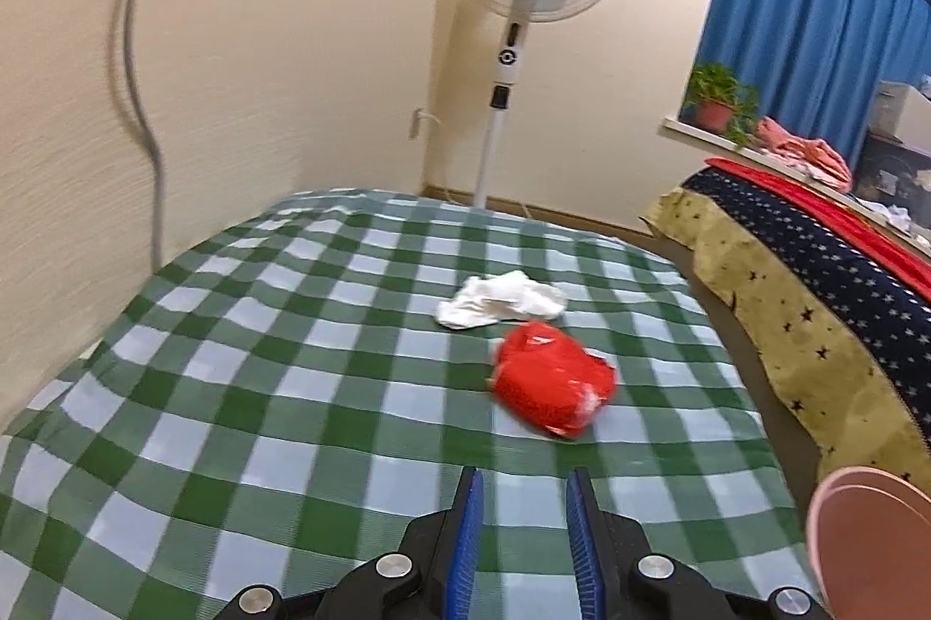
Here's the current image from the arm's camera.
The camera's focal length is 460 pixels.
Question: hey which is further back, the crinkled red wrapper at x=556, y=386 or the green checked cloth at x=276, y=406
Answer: the crinkled red wrapper

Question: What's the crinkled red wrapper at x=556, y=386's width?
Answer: 6.9 cm

